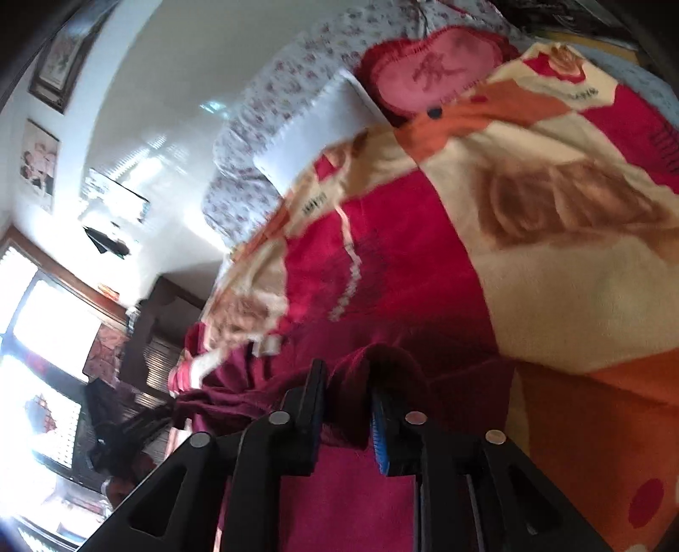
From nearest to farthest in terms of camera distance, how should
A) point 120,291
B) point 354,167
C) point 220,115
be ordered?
point 354,167 < point 220,115 < point 120,291

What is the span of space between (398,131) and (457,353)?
1.313 feet

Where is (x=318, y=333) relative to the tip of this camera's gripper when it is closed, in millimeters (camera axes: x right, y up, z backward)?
(-19, 12, -80)

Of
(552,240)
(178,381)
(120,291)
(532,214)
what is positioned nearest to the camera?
(552,240)

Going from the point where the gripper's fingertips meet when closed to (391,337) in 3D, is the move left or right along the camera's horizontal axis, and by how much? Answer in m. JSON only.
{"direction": "right", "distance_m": 0.031}

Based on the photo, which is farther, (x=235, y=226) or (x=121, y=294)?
(x=121, y=294)

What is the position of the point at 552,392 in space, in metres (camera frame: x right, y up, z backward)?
(0.124, -0.053, -0.110)

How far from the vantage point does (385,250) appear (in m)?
0.28

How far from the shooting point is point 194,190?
44.95 inches

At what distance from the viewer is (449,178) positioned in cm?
23.7

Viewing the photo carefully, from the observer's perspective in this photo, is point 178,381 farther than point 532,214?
Yes

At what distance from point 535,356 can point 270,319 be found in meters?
0.36

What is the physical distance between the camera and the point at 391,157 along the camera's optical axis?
348 millimetres

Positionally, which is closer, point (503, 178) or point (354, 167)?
point (503, 178)

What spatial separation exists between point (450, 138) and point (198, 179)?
50.20 inches

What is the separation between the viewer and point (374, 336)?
0.570ft

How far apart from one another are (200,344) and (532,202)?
0.64m

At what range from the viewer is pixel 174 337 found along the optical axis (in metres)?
2.18

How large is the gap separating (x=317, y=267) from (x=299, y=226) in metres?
0.10

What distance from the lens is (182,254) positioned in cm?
147.8

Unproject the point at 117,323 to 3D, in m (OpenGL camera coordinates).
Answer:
(-2.052, -0.194, -1.751)

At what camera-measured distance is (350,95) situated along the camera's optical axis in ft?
1.70

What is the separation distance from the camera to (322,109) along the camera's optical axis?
21.49 inches

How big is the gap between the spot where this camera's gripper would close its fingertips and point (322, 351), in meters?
0.07

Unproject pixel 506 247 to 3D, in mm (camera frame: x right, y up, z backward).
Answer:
(138, 46, -184)

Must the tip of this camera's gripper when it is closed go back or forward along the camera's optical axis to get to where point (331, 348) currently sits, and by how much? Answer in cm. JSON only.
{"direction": "forward", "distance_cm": 6.4}

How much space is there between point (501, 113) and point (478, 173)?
124 millimetres
